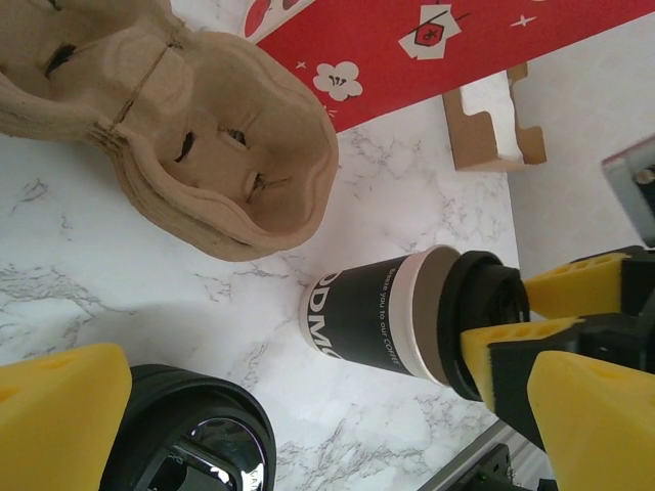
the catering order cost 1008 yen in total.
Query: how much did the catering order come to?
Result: the catering order came to 1008 yen.
Query: What is the projected distance from the fingertips to the carrier located at (194, 133) along the approach direction?
Result: 0.159 m
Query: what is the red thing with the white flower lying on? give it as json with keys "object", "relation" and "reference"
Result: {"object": "red printed item", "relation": "on", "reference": "white marbled surface"}
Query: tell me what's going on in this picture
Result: yellow and black grippers are working around takeaway cups with black lids on a marbled surface, with a drink carrier, a red printed item and a small open box nearby.
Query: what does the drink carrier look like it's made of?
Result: it looks like it's made of molded brown cardboard pulp.
